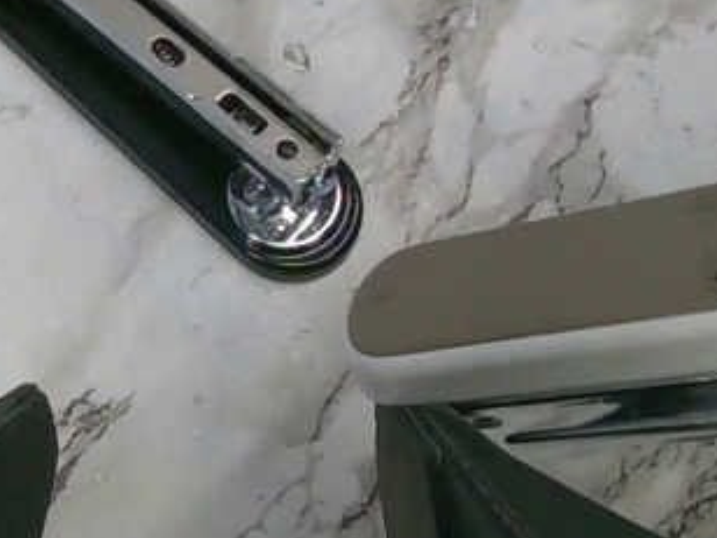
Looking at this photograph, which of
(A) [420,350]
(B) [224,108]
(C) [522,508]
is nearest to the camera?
(C) [522,508]

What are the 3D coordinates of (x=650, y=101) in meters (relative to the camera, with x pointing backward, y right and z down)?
(-0.264, 0.080, -0.046)

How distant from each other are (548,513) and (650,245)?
0.056 m

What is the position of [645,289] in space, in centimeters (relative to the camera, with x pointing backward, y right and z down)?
(-12.9, 3.9, 0.3)

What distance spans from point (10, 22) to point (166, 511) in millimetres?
131

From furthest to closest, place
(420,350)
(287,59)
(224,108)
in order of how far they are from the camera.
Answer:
(287,59) → (224,108) → (420,350)

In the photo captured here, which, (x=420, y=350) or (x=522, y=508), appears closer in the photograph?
(x=522, y=508)

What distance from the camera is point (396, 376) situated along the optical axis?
138 millimetres

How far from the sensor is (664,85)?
0.872 ft

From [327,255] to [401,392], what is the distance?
0.094 metres

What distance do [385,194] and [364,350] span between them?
0.105m

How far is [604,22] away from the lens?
10.54 inches

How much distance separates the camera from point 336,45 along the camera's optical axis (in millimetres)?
252

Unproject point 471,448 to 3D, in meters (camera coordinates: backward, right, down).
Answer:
(-0.112, 0.013, 0.022)

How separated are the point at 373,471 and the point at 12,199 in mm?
114

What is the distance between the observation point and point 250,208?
0.736 ft

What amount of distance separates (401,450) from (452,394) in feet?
0.042

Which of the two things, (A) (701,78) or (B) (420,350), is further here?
(A) (701,78)

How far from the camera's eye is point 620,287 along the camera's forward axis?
13.1 centimetres

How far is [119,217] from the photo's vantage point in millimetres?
229

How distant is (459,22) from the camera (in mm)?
260

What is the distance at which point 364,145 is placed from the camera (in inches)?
9.67

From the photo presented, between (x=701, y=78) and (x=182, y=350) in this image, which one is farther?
(x=701, y=78)
